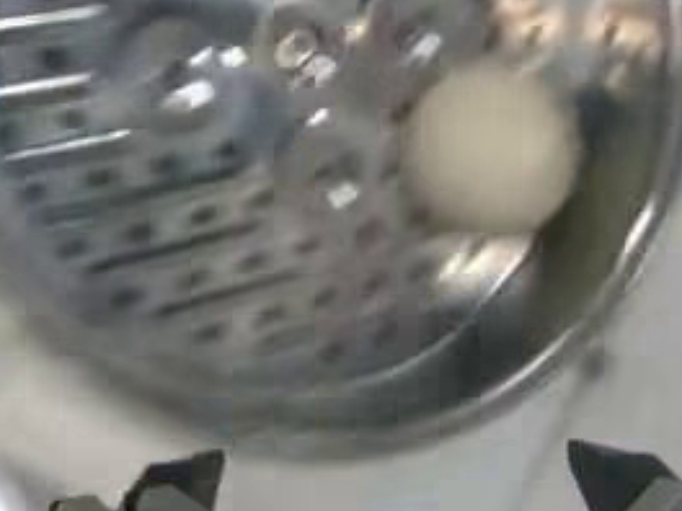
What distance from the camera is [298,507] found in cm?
51.2

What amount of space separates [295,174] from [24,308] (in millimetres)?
122

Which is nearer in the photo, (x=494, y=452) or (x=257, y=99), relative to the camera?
(x=257, y=99)

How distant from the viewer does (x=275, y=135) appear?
1.133 ft

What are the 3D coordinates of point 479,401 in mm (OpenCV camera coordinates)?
(53, 55, 324)

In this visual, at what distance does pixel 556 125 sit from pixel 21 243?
0.707 feet

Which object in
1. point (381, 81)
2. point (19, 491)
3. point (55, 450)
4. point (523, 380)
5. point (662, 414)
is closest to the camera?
point (55, 450)

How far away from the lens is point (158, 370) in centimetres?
32.2

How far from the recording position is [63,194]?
1.030 ft

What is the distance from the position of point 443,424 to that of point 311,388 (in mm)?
60

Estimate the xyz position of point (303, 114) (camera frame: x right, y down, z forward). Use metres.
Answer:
(-0.015, -0.057, 0.349)

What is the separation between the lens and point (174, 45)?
1.070ft

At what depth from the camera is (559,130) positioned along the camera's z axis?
357mm

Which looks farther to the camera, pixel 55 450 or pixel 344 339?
pixel 344 339

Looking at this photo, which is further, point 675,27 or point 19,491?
point 19,491

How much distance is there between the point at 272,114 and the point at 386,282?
0.087m

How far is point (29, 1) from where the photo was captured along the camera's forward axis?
304mm

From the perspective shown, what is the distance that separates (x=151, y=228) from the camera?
329 millimetres

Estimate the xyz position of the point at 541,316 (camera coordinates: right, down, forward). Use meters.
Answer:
(0.081, 0.025, 0.343)

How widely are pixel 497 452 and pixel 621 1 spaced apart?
316 mm

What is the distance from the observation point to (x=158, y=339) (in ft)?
1.098

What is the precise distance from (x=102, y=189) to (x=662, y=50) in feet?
0.730

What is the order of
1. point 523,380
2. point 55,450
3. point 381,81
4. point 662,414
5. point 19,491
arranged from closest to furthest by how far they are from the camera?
point 55,450 < point 523,380 < point 381,81 < point 19,491 < point 662,414
